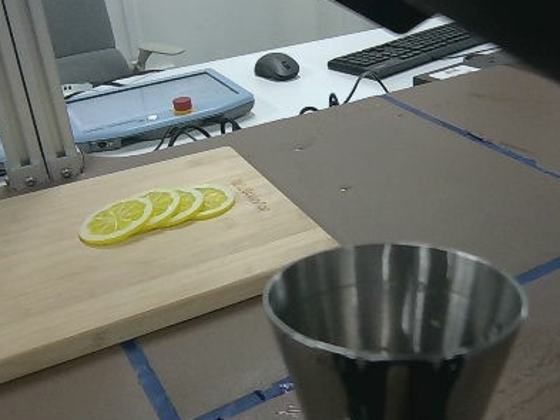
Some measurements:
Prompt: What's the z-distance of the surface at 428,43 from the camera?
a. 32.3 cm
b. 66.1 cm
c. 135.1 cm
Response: c

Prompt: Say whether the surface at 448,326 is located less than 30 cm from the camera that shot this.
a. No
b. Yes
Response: b

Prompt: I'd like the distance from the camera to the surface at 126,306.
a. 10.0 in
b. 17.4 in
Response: b

